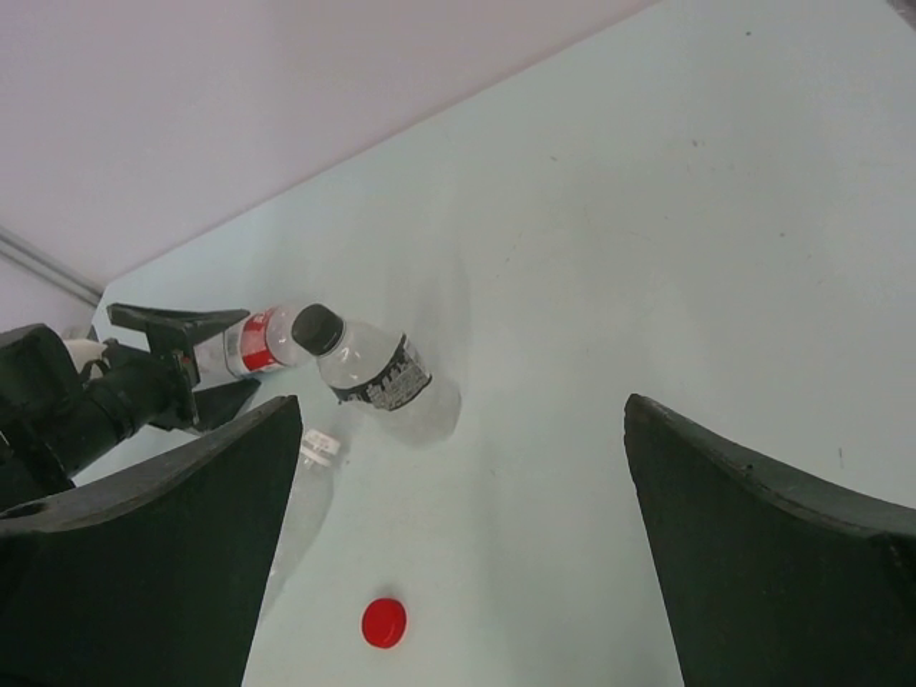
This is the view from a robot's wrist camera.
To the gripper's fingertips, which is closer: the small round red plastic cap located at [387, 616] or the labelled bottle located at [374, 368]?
The labelled bottle
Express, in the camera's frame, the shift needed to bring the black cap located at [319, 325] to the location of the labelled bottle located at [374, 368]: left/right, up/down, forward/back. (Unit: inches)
1.2 inches right; 1.1 inches down; 0.8 inches forward
